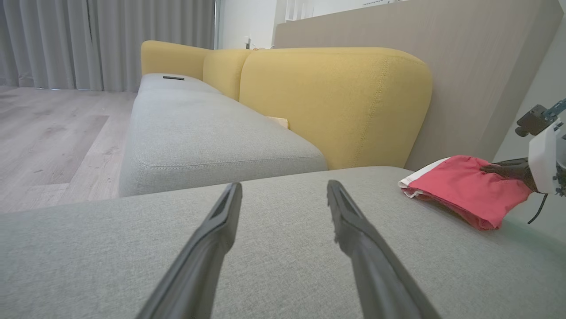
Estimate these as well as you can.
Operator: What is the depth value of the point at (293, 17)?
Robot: ~167.1 centimetres
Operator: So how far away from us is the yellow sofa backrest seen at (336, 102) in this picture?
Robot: ~73.2 centimetres
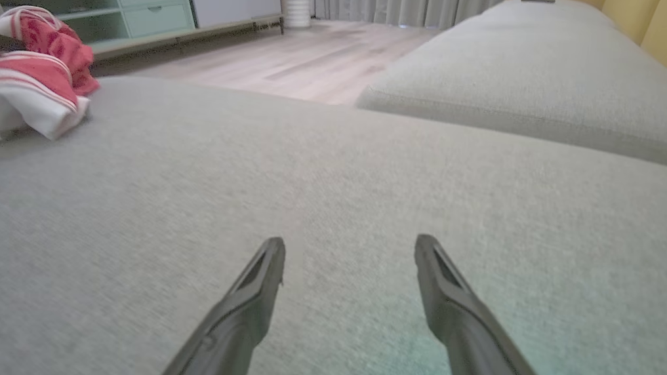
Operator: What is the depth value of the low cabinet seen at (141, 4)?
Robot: ~198.7 centimetres
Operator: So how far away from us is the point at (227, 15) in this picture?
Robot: ~251.3 centimetres
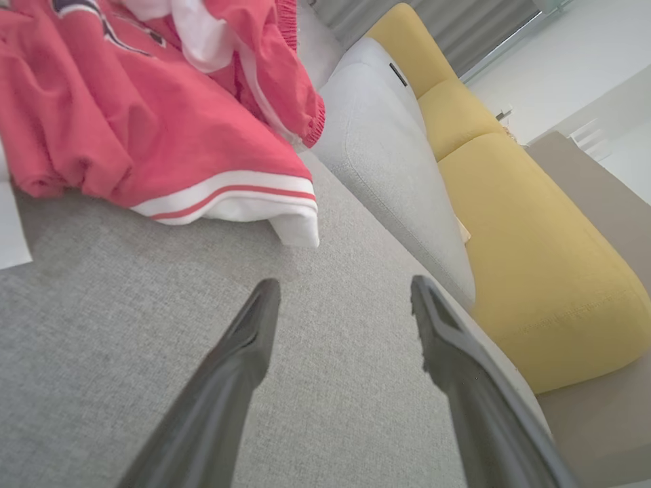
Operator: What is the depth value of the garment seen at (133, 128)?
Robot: ~15.8 centimetres
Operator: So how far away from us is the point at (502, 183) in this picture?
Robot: ~121.2 centimetres
